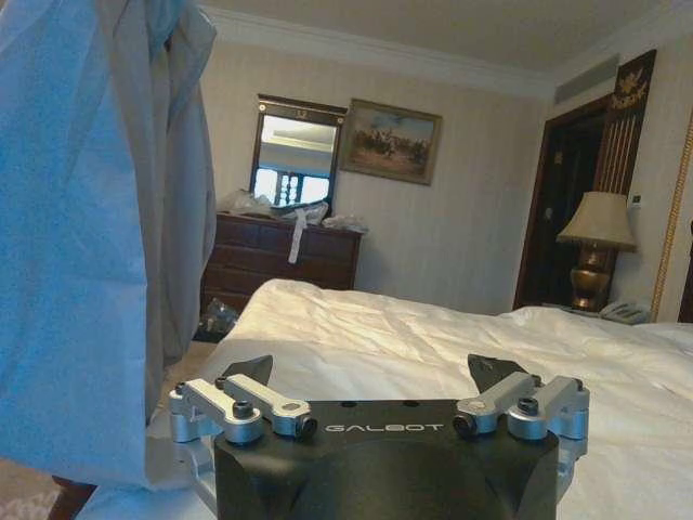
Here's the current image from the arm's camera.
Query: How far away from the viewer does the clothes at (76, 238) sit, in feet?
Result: 1.3 feet.
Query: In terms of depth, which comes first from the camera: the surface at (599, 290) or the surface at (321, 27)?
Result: The surface at (599, 290).
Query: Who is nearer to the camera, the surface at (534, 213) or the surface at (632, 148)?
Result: The surface at (632, 148).
